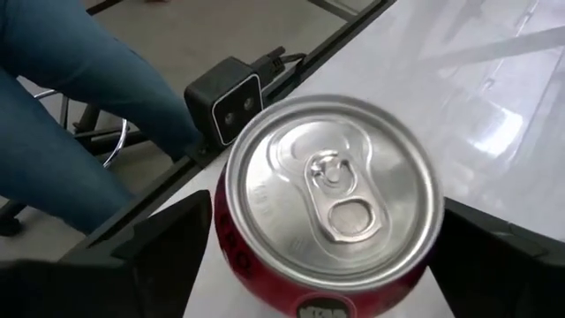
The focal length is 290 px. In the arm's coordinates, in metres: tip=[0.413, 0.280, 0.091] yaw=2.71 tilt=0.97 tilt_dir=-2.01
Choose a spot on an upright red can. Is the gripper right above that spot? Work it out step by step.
Upright red can: pixel (331, 203)
Going straight down, the gripper lands at: (308, 206)
Offset right in the image ≈ 0.004 m
Offset up in the image ≈ -0.013 m
Image right, in the arm's axes = (cos(yaw), sin(yaw)) = (cos(2.71), sin(2.71)) = (-0.908, 0.418)
Image up, in the arm's axes = (-sin(yaw), cos(yaw)) = (-0.418, -0.908)
Move = offset right × image right + offset up × image up = 0.004 × (-0.908, 0.418) + (-0.013) × (-0.418, -0.908) = (0.002, 0.013) m
New position = tip + move = (0.413, 0.280) + (0.002, 0.013) = (0.415, 0.293) m
Length of the move = √(0.002² + 0.013²) = 0.013 m
Lined up (within 0.02 m)? 0.013 < 0.02, so yes
